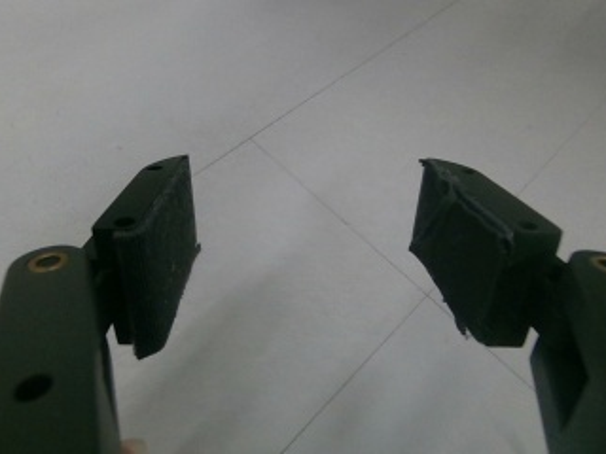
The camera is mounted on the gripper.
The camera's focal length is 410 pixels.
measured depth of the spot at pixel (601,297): 3 in
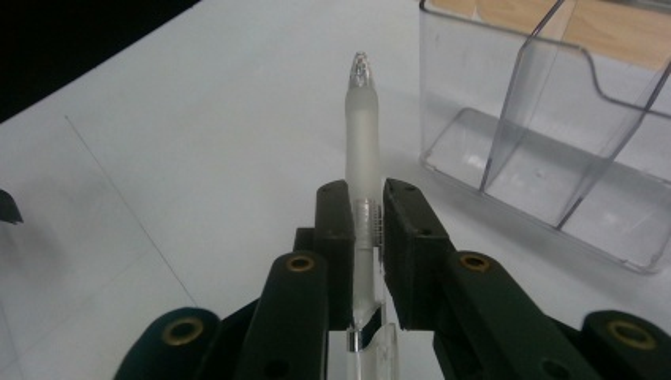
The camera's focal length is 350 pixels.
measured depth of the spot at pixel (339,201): 4 in
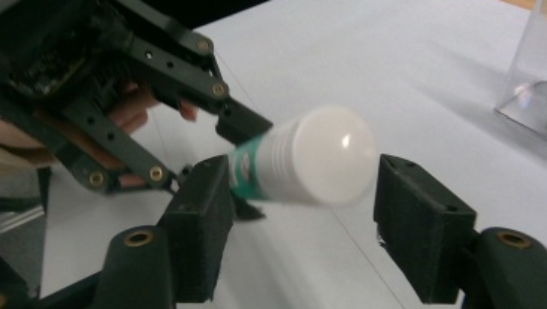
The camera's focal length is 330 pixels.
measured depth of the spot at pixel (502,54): 12 in
